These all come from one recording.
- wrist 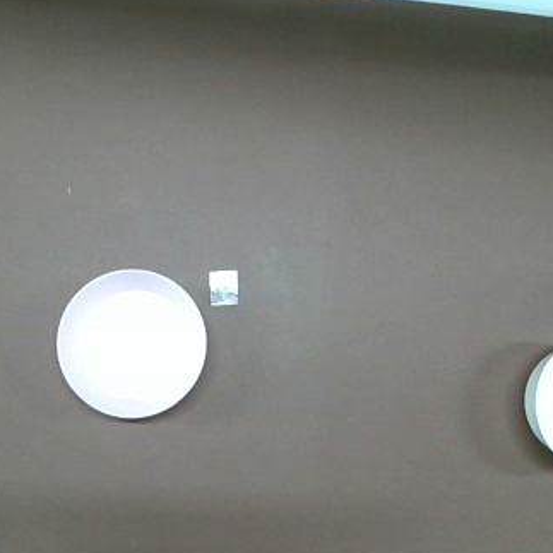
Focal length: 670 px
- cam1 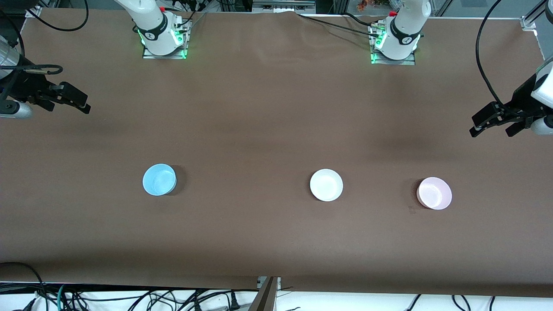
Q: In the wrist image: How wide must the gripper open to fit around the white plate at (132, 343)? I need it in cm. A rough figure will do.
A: 12 centimeters
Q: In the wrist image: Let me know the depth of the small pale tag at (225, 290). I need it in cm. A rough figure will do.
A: 58 centimeters
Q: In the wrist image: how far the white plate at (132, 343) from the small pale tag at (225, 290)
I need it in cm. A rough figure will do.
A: 9 centimeters
